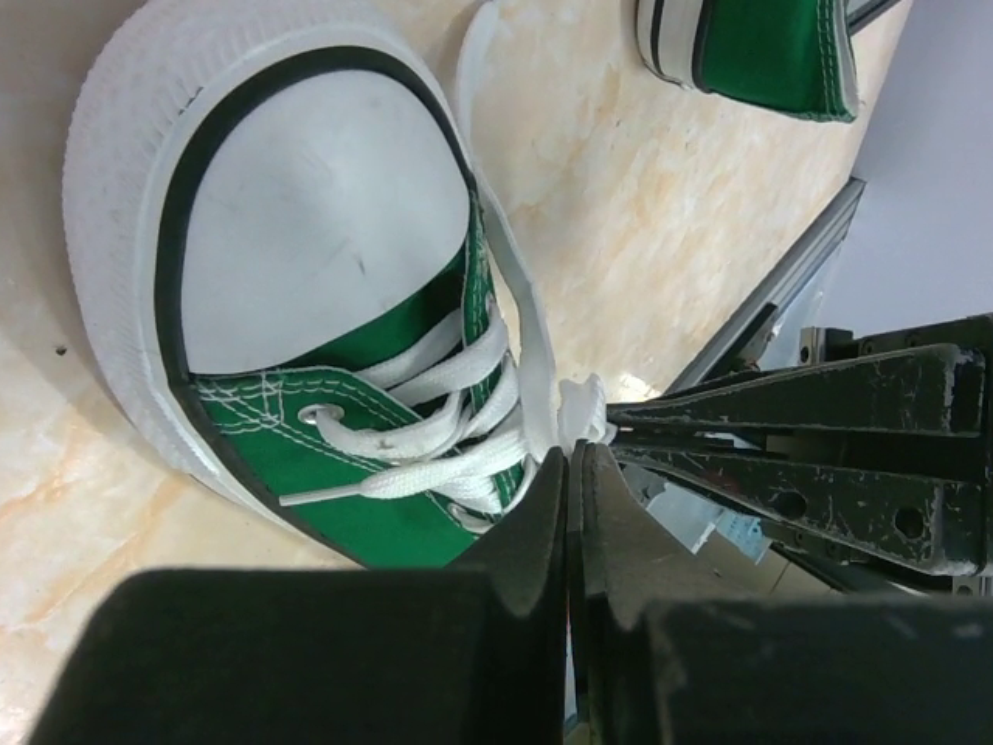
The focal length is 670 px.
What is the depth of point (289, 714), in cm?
2.9
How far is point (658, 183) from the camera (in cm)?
32.5
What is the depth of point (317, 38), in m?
0.109
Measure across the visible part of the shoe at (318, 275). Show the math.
Real span: about 9.5 cm
Edge pixels: (92, 339), (508, 223)
Apparent span = sqrt((508 - 92)^2 + (339 - 223)^2) = 432 px
